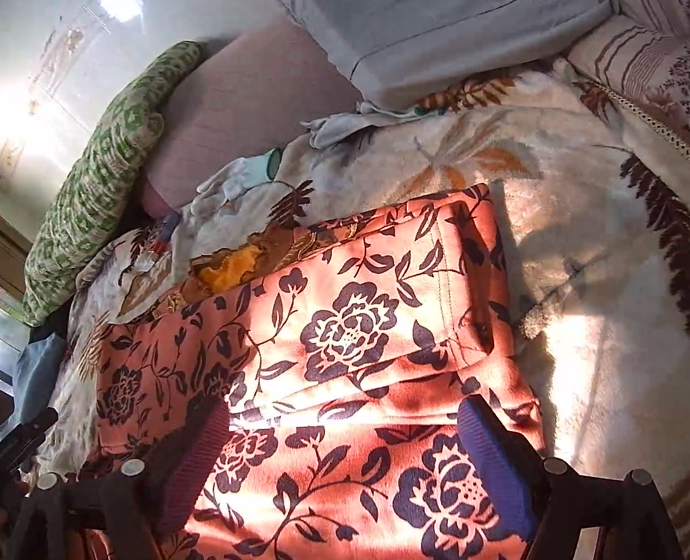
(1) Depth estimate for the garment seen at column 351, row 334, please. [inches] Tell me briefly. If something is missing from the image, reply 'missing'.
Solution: Looks like 8.9 inches.
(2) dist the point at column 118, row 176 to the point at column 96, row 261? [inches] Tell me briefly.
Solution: Just about 8.7 inches.
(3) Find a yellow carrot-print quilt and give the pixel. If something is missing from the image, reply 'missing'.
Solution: missing
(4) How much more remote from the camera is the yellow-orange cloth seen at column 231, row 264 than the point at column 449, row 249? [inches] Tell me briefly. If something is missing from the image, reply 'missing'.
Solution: Estimated 5.8 inches.
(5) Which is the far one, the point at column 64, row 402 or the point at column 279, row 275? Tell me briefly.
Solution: Looks like the point at column 64, row 402.
